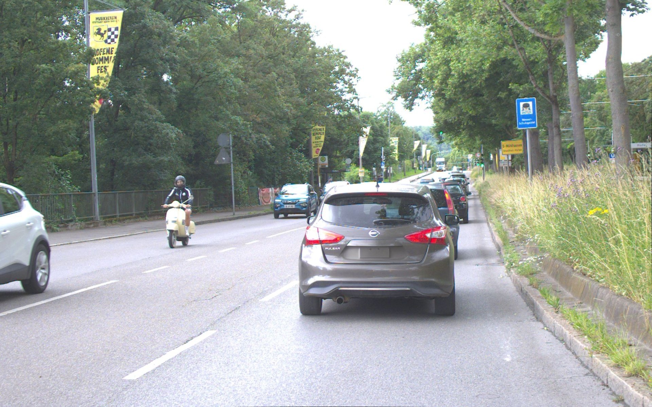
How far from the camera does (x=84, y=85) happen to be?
37.5m

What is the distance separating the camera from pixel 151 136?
2009 inches

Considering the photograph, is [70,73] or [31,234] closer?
[31,234]

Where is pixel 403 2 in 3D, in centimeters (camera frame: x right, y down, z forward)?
(210, -517, 3076)

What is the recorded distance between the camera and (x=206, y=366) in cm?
961

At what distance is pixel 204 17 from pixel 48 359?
5433cm

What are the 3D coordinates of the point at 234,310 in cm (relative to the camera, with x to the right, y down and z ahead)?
(-106, 131, 1381)

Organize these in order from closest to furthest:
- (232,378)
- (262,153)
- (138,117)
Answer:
1. (232,378)
2. (138,117)
3. (262,153)

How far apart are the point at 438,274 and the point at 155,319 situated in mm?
3200

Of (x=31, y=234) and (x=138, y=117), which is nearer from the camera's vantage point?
(x=31, y=234)

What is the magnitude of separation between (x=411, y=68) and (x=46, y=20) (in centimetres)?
2870

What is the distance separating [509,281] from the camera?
57.7 feet

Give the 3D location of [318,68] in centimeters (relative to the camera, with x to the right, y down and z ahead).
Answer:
(-37, -868, 7763)

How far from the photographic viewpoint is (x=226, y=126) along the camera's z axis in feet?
173

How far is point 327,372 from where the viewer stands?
932cm

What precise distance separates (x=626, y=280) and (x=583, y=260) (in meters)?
2.73

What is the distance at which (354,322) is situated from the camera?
41.9 ft

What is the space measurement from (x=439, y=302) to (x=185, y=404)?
5.51 meters

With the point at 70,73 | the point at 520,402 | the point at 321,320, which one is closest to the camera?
the point at 520,402

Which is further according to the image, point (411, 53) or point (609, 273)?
point (411, 53)

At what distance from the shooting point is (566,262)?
15.7m

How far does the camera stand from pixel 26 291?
15989 millimetres

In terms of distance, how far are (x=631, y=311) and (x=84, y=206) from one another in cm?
3063
